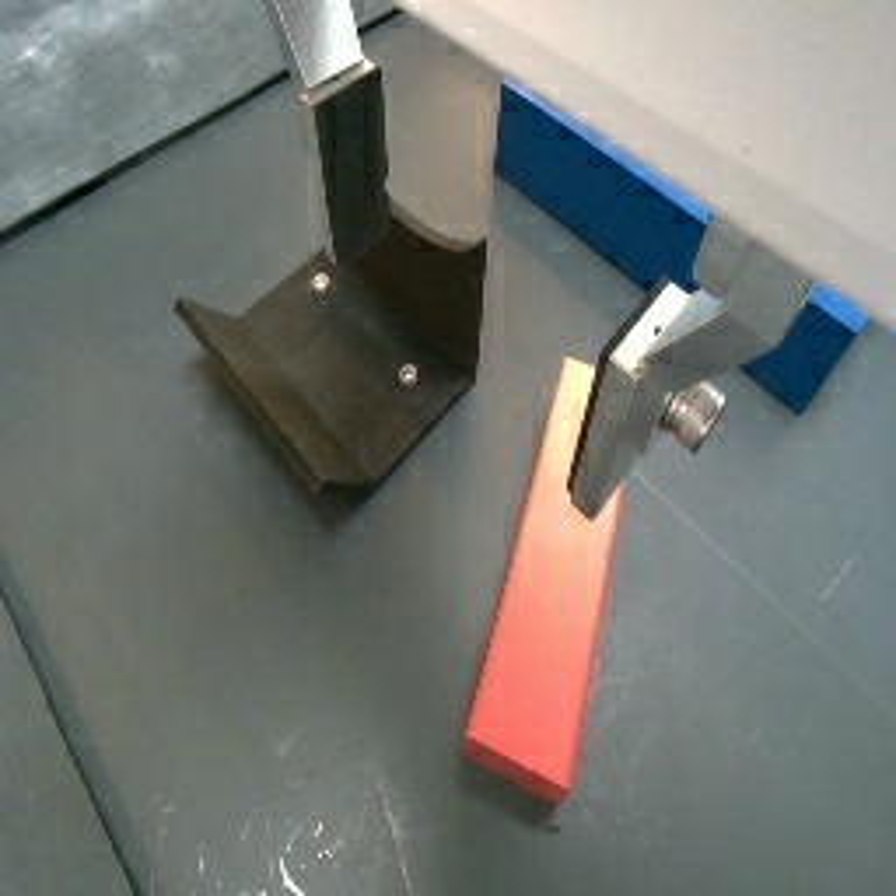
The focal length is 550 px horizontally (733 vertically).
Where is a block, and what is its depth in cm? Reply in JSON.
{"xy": [530, 701], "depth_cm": 20.6}
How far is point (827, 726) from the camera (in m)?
0.227
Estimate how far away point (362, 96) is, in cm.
14.5
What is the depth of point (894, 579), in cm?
25.6
